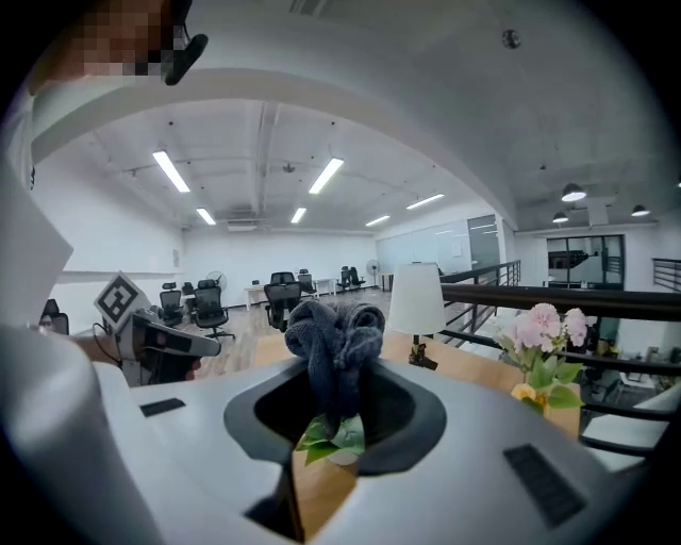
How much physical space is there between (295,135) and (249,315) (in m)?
4.419

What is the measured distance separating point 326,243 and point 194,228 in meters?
4.891

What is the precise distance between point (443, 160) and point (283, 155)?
298.1cm

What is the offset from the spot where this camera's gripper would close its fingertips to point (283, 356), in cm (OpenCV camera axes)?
(-25.2, 31.2, 56.0)

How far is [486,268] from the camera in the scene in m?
1.615

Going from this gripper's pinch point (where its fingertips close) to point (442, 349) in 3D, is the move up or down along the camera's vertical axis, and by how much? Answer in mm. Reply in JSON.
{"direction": "down", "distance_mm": 261}

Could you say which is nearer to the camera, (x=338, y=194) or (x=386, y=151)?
(x=386, y=151)

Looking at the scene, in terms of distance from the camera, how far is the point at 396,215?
579.9 cm

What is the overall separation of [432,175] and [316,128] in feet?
11.125

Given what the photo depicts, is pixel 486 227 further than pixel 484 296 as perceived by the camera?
Yes

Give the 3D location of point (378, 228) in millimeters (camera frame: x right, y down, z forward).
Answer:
(1562, -1972, 6399)

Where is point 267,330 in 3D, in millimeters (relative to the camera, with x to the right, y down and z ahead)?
(-1475, 1105, 3000)

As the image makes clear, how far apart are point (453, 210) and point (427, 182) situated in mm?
1166

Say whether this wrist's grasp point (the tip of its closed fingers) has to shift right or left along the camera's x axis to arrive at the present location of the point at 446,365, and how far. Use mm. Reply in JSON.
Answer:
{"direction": "right", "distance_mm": 388}

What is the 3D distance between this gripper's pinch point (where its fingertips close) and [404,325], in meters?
0.312

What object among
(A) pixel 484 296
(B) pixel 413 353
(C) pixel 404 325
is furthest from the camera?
(A) pixel 484 296

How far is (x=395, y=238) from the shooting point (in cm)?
600.7

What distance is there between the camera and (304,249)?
5.900m

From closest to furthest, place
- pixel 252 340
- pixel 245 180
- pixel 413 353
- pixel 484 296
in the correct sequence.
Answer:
1. pixel 413 353
2. pixel 484 296
3. pixel 252 340
4. pixel 245 180

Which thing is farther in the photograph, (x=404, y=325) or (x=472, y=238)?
(x=472, y=238)

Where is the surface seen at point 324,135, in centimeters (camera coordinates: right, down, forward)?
(-30.0, -255.0, 236.5)

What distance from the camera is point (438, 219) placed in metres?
4.542

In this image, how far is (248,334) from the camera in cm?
277.6

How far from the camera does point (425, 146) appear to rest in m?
1.063

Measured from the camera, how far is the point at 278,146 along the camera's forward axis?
8.016 ft

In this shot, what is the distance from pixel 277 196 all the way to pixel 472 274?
16.283ft

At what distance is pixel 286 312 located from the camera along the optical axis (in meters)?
2.084
